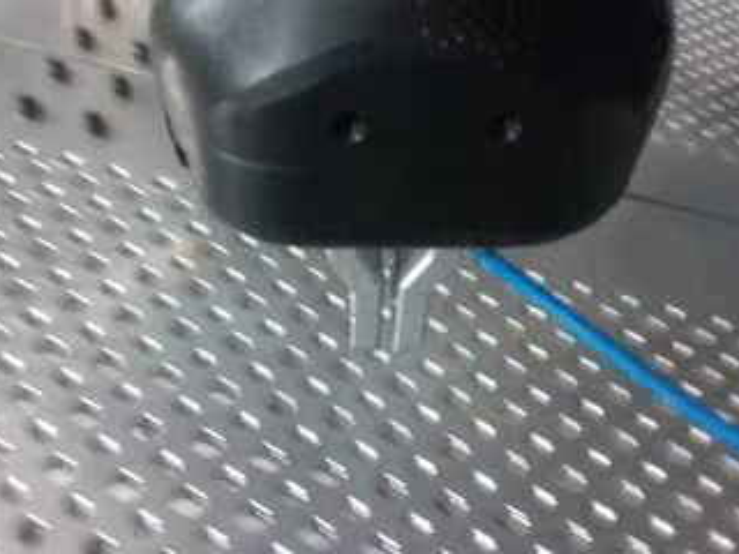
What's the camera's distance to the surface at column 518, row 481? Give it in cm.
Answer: Approximately 23.6 cm.
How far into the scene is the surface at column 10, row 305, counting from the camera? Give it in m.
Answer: Maybe 0.243 m.
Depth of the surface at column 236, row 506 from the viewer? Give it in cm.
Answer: Estimated at 21.2 cm.
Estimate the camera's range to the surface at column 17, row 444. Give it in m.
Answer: 0.211 m.
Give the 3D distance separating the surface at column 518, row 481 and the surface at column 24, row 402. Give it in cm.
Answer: approx 16.4 cm
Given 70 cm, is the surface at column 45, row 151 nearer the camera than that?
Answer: yes
